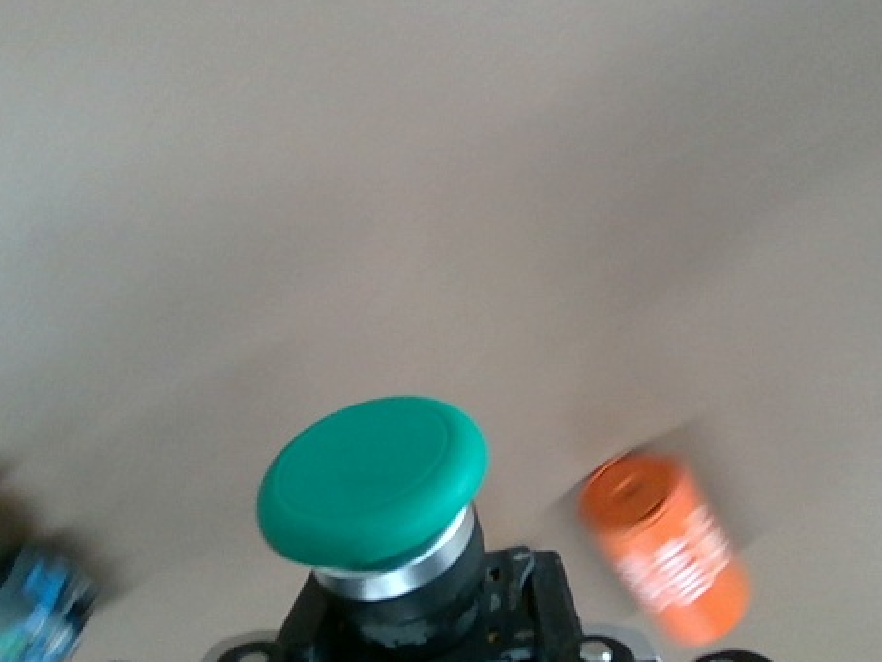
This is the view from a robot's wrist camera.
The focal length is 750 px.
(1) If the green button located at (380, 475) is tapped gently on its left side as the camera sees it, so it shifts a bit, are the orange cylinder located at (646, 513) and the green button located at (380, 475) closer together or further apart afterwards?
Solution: closer together
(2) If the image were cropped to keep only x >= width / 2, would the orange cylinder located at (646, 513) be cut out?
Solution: no
